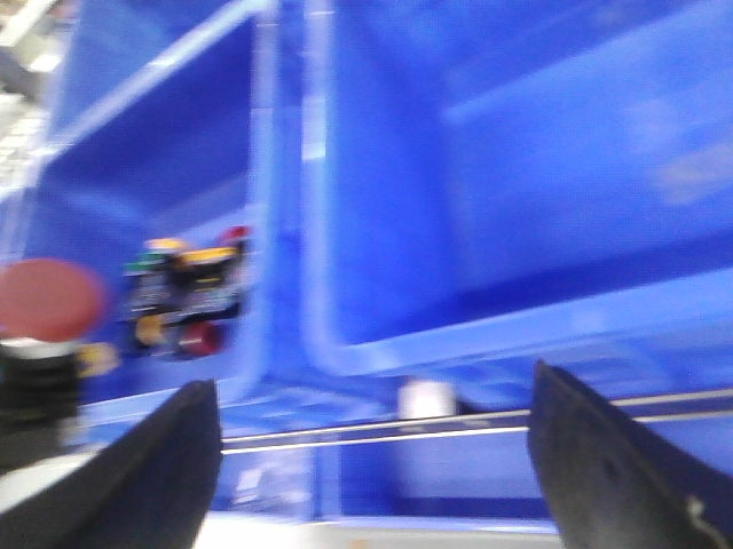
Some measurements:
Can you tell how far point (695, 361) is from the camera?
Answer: 0.269 m.
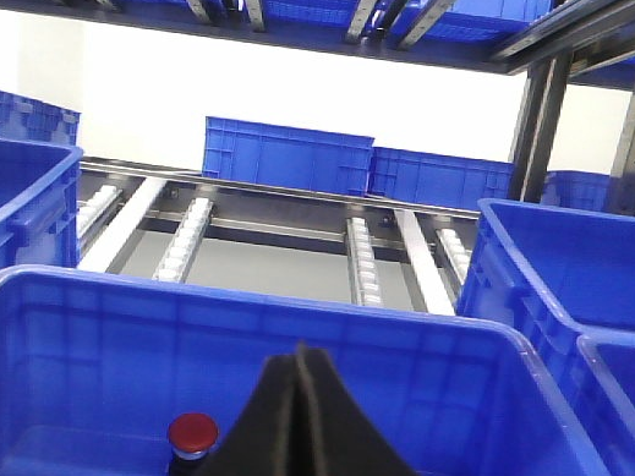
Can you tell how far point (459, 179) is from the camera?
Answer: 1.910 m.
